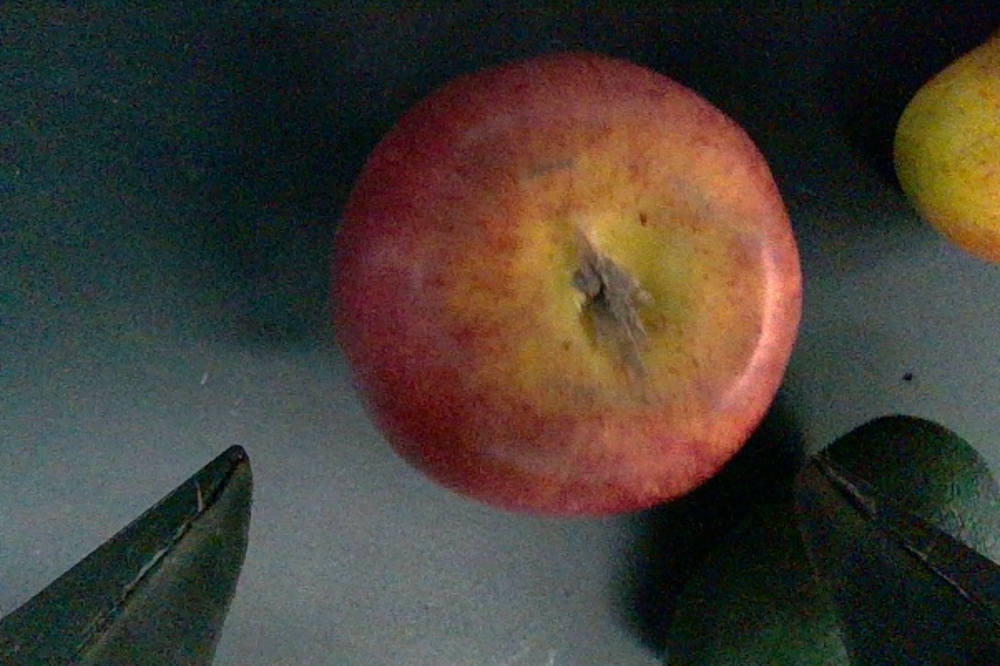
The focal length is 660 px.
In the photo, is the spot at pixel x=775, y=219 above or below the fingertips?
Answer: above
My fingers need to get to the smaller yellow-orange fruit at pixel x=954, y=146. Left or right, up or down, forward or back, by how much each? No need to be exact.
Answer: right by 9 cm, up by 4 cm, forward by 5 cm
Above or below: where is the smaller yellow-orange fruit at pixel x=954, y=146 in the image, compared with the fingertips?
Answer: above
